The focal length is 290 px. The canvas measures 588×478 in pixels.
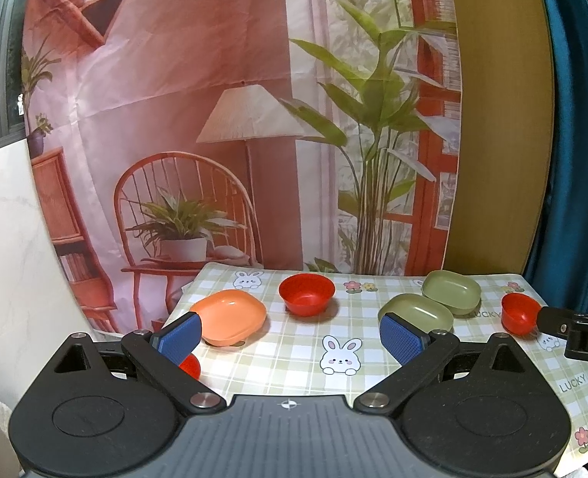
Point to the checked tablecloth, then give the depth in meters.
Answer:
(295, 356), 0.494 meters

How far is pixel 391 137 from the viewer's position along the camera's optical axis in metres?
0.596

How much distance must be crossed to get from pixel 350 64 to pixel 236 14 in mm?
275

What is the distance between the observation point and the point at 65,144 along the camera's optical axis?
59.8 centimetres

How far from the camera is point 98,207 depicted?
0.701 m

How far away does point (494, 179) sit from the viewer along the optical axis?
0.636 meters

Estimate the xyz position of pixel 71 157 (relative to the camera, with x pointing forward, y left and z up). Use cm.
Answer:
(61.8, 63.6, 23.9)

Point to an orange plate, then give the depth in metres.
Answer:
[229,321], 0.574 metres

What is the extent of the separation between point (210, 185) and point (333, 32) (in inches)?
18.22

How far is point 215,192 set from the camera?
69.5 centimetres

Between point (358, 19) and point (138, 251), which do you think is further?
point (138, 251)

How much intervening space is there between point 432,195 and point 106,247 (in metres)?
0.951

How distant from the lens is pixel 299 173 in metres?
0.659

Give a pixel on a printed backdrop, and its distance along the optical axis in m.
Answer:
[238,122], 0.597 m

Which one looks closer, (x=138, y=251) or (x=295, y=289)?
(x=295, y=289)

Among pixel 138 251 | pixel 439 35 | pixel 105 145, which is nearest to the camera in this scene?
pixel 439 35

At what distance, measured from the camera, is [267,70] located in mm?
539

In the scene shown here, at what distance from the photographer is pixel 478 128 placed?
588mm

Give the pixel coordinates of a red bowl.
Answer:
[306,300]

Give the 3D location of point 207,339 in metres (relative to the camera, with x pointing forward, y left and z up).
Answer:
(0.504, 0.164, -0.190)

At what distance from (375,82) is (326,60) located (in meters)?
0.116
